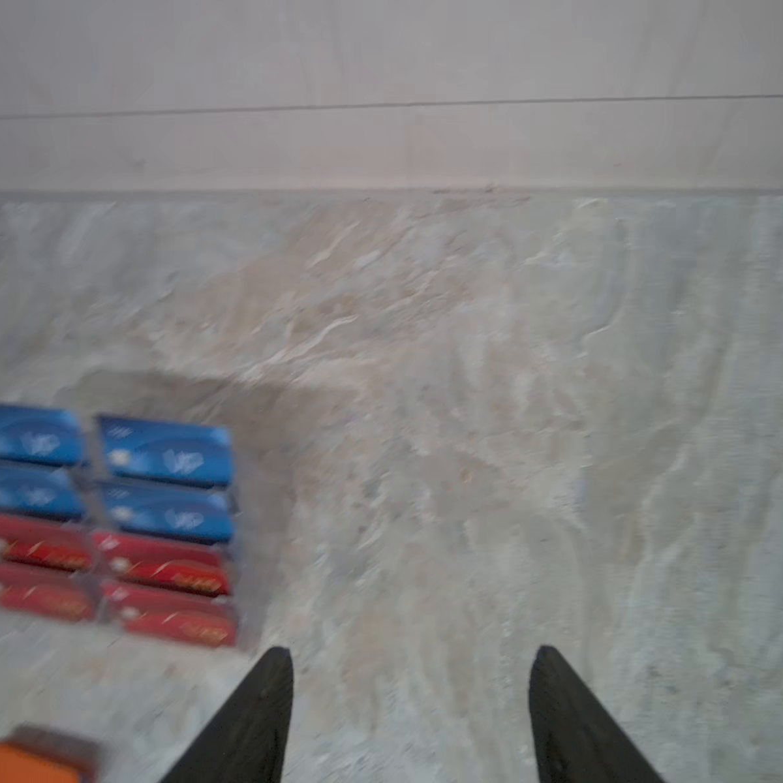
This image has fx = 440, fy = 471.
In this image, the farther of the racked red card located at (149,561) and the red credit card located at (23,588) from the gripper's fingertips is the red credit card.
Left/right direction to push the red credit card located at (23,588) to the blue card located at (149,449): right.
